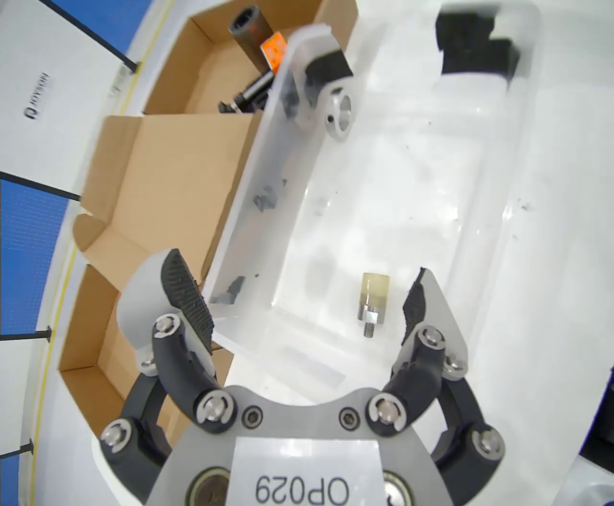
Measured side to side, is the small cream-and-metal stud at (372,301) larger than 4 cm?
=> no
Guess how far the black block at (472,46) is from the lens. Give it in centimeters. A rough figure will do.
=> 16 cm
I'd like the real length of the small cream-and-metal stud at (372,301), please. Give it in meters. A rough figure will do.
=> 0.06 m
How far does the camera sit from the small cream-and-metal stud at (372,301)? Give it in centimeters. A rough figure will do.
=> 21 cm
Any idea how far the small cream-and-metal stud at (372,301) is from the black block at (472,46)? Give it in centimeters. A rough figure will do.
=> 22 cm
